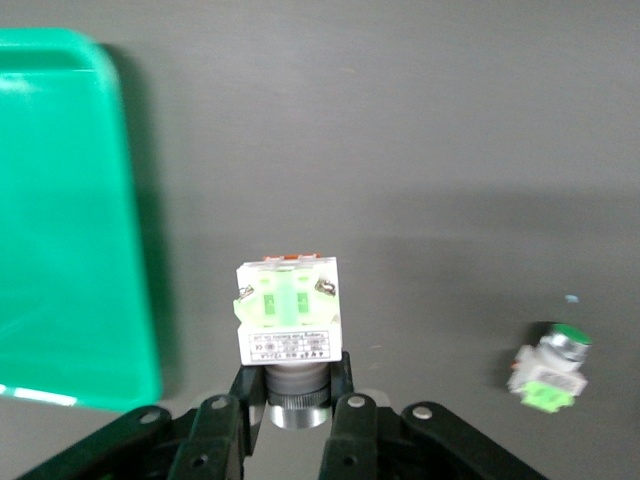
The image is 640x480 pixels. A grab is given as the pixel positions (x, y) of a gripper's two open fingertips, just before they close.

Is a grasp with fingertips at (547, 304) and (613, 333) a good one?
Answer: No

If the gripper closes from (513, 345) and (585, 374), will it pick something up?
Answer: Yes

